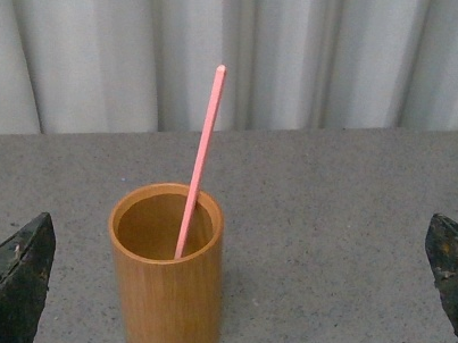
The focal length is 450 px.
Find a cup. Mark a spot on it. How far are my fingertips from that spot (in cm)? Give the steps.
Where the fingertips would meet: at (230, 225), depth ≈ 10.0 cm
Cup: at (169, 297), depth ≈ 29.9 cm
Ahead = object depth - fingertip depth = 29.9 - 10.0 = 19.9 cm
Right of the fingertips ≈ -2.4 cm
Down from the fingertips ≈ 9.3 cm
Total distance = √(ahead² + right² + down²) = √(19.9² + (-2.4)² + 9.3²) = 22.1 cm
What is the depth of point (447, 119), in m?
0.663
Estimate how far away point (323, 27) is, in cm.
61.5
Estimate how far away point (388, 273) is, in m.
0.433
